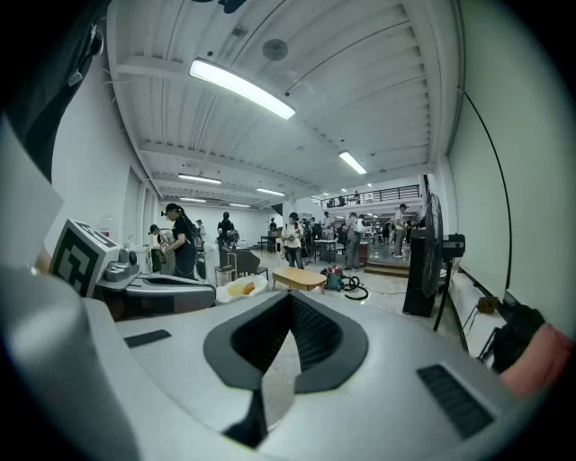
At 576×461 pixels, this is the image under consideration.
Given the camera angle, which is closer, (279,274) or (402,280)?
(279,274)

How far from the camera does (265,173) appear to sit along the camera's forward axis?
3.820 m

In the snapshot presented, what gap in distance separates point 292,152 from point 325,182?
2.298 metres

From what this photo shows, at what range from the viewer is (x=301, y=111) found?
5.558 ft

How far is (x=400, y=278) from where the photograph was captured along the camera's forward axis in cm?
267.4

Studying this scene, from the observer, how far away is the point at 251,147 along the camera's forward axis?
263.5 centimetres

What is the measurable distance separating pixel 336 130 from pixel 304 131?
619mm

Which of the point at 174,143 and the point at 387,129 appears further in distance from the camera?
the point at 174,143

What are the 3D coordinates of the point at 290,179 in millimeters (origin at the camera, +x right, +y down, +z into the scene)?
(-36, -1538, 4456)

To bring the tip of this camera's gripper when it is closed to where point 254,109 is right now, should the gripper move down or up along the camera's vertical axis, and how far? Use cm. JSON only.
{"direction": "up", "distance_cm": 176.5}

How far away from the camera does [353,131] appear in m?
2.044

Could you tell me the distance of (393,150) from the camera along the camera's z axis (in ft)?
7.947

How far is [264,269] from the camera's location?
8.677 ft

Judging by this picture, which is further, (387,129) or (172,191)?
(172,191)

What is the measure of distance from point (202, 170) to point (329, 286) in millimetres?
4642

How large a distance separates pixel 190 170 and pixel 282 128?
320.3 centimetres

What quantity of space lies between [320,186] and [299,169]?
1.838m

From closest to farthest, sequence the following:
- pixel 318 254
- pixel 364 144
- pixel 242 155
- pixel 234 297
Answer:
1. pixel 234 297
2. pixel 364 144
3. pixel 242 155
4. pixel 318 254

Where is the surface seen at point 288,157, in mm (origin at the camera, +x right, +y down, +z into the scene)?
(-70, -1655, 3107)

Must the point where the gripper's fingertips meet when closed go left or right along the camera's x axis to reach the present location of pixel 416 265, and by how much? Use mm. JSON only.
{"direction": "right", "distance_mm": 1650}

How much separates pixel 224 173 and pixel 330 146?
323.2 cm

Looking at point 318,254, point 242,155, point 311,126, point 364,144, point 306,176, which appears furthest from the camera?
point 318,254

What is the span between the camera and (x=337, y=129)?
2054 millimetres

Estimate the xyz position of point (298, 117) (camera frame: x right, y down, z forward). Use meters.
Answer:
(0.111, -1.706, 1.827)

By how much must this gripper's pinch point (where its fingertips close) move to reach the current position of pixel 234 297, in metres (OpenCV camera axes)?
(-0.802, 0.978, 1.618)

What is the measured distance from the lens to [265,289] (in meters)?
1.931

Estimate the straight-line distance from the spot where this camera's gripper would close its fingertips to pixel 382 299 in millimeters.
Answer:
2712
